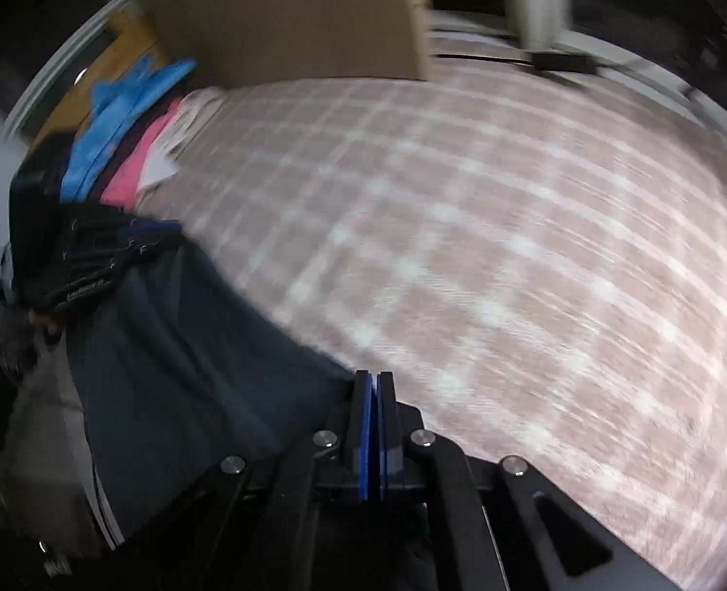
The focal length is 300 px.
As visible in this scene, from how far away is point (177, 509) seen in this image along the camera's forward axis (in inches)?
1.85

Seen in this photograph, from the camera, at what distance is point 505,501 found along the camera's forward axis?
0.171 ft

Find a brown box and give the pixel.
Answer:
(295, 26)

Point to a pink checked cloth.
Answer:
(495, 249)

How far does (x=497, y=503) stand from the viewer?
0.06 m

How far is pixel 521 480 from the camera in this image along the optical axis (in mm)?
55

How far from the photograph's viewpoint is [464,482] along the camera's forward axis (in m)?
0.06
